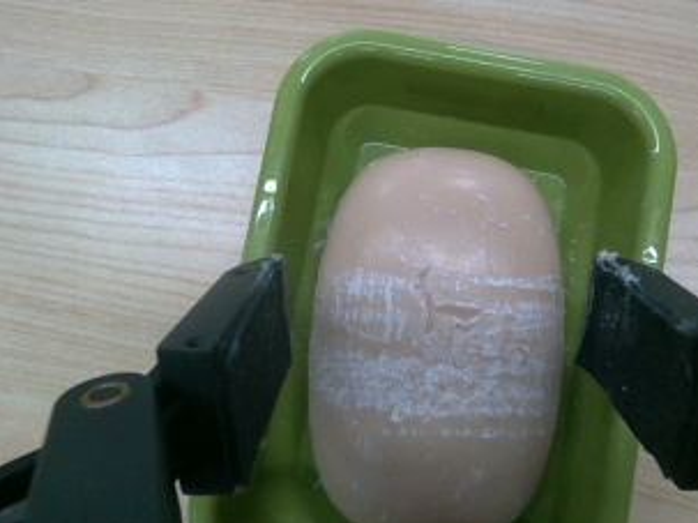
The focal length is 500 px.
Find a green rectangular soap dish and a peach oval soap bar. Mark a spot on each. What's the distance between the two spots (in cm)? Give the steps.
Green rectangular soap dish: pixel (613, 127), depth ~ 11.2 cm
Peach oval soap bar: pixel (436, 346), depth ~ 8.9 cm
Offset across the image ~ 6.1 cm
Depth offset = 11.2 - 8.9 = 2.3 cm
Total distance = sqrt(offset across the image**2 + depth offset**2) = sqrt(6.1**2 + 2.3**2) = 6.5 cm
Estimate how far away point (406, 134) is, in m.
0.130
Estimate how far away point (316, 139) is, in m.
0.121
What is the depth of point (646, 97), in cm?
10.7
